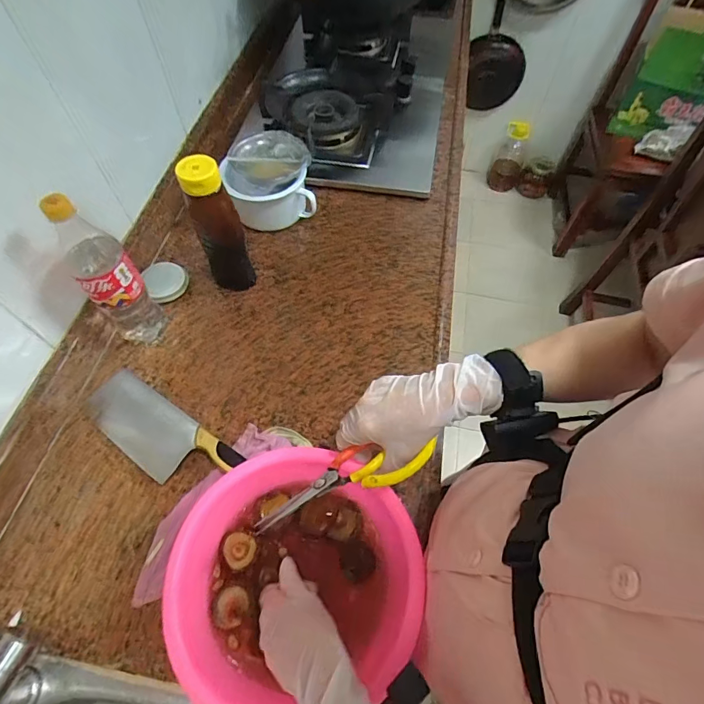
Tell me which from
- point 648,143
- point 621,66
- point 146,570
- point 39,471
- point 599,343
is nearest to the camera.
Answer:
point 599,343

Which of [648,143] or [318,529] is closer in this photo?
[318,529]

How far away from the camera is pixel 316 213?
0.790m

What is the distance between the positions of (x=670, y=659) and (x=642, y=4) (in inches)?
89.17

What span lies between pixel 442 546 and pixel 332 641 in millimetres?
125

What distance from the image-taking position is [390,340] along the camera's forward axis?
2.165 feet

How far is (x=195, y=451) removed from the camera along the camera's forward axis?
1.822 ft

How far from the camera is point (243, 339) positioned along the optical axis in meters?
0.658

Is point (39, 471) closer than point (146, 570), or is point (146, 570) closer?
point (146, 570)

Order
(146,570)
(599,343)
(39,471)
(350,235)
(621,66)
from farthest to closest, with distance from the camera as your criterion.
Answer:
1. (621,66)
2. (350,235)
3. (39,471)
4. (146,570)
5. (599,343)

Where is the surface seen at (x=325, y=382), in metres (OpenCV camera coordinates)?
(-0.040, 0.046, 0.618)

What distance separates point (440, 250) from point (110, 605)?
0.709m

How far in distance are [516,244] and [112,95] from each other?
156.9cm

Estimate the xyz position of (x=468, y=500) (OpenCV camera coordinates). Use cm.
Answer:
(11.0, 14.0, 39.0)

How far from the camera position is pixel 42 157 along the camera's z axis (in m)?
0.536

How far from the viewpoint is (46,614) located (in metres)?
0.472

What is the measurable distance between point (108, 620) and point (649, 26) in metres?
2.249

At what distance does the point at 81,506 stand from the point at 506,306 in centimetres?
154.0

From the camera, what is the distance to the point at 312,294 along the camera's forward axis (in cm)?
70.3

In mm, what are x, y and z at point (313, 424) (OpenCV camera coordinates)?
(-54, 103, 587)

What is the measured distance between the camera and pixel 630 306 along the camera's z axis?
58.52 inches

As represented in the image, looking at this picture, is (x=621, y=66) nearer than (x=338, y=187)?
No

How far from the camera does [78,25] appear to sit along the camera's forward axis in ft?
2.122
